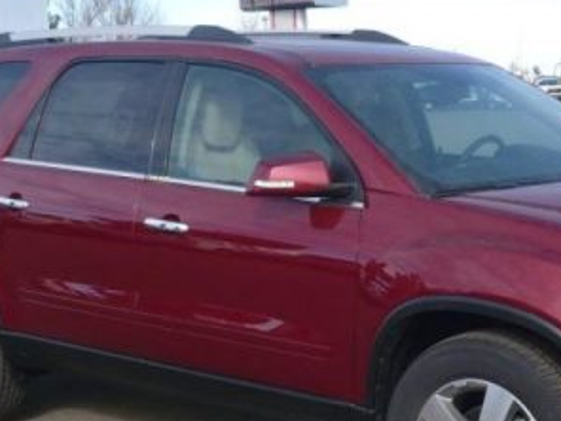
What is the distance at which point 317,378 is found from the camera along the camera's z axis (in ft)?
15.0

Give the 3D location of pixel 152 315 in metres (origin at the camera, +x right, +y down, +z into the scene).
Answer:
(-0.51, 0.42, 5.12)

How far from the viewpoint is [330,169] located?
15.0ft

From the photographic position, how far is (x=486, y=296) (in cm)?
403

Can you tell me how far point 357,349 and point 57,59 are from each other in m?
2.26

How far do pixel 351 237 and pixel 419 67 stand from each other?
1121 mm

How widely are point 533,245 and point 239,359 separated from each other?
134cm

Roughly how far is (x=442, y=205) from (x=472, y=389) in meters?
0.63

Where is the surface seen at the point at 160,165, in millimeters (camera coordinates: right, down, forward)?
(-486, -180, 5189)

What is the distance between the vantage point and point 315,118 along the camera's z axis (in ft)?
15.6

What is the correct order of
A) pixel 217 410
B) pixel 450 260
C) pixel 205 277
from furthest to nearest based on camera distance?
pixel 217 410 > pixel 205 277 > pixel 450 260

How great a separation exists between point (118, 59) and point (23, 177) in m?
0.69

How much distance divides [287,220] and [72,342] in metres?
1.38

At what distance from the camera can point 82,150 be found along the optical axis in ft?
18.3

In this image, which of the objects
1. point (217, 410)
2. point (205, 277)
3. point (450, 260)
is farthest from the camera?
point (217, 410)

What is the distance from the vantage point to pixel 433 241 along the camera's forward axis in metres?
4.22

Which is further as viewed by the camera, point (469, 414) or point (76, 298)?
point (76, 298)

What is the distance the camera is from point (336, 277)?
447 cm

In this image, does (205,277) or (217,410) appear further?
(217,410)

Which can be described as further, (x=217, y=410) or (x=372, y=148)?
(x=217, y=410)

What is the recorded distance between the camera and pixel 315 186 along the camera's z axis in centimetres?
441

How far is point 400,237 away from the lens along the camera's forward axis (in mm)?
4309

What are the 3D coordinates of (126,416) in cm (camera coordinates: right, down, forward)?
(-76, 102, 631)
